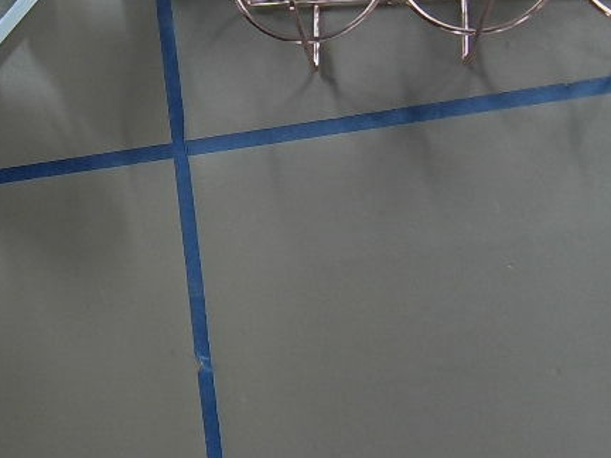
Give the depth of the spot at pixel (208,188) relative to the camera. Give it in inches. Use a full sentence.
From the viewpoint of this photo, the spot at pixel (208,188) is 16.2 inches away.
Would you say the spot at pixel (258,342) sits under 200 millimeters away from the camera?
No
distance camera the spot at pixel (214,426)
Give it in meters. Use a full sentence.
The camera sees the spot at pixel (214,426) at a depth of 0.405 meters.
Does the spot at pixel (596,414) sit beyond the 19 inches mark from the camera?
No
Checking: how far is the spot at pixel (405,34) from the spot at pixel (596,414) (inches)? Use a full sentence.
Between the spot at pixel (405,34) and the spot at pixel (596,414), the distance is 9.7 inches.
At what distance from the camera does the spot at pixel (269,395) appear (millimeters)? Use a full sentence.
Relative to the camera, the spot at pixel (269,395) sits at a depth of 401 millimeters.
